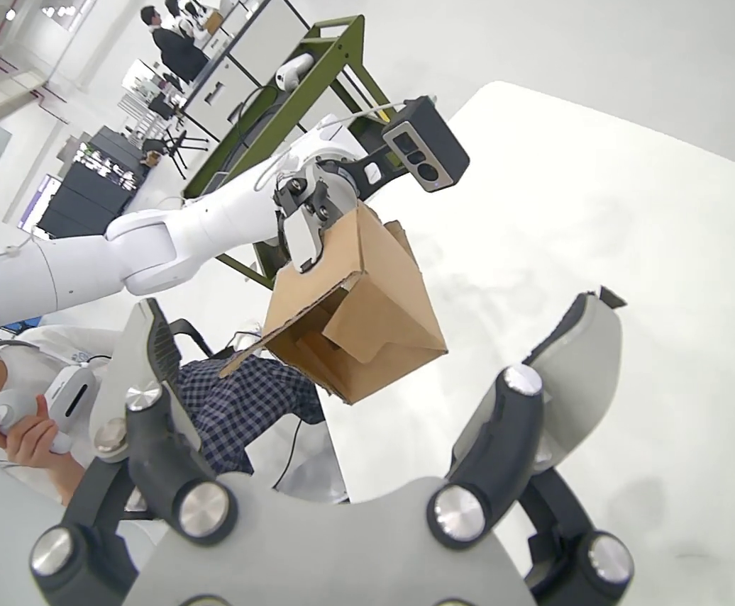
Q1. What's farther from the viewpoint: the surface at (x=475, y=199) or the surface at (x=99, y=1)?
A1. surface at (x=99, y=1)

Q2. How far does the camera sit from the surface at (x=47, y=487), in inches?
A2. 23.6

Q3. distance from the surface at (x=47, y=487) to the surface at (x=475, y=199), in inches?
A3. 37.5

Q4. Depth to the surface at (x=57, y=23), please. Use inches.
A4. 158.3

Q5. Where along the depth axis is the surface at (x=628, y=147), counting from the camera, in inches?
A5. 16.1

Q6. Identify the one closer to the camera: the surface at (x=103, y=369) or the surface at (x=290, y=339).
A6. surface at (x=290, y=339)

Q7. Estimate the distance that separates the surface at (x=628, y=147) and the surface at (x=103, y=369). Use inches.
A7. 41.2

